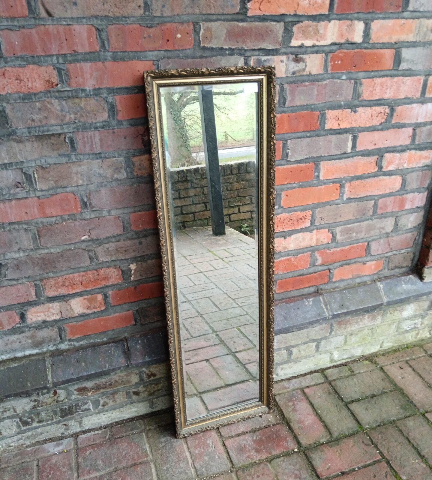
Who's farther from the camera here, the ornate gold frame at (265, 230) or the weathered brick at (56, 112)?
The ornate gold frame

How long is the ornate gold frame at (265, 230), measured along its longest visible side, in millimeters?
907 millimeters

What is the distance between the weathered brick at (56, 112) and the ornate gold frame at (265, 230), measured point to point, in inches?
23.2 inches

